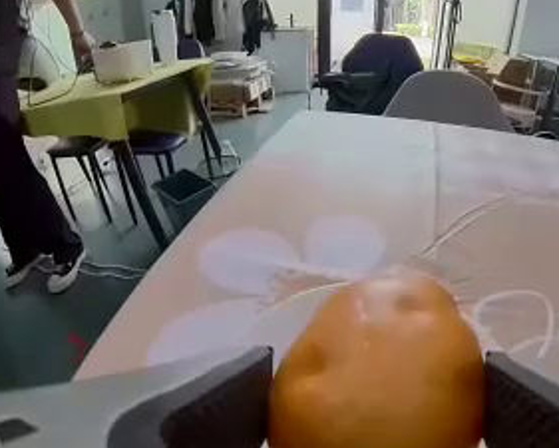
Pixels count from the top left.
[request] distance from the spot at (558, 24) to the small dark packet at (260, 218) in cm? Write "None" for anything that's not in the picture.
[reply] None
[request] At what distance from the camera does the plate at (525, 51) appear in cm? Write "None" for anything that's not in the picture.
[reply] None
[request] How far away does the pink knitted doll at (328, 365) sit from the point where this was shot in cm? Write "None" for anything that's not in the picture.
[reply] None
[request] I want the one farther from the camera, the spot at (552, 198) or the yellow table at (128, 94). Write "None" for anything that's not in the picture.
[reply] the yellow table at (128, 94)
